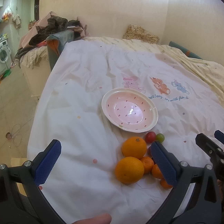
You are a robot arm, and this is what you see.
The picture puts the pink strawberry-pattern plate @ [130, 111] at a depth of 14.6 inches.
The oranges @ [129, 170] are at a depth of 7.3 inches.
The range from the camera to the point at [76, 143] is 9.2 inches.
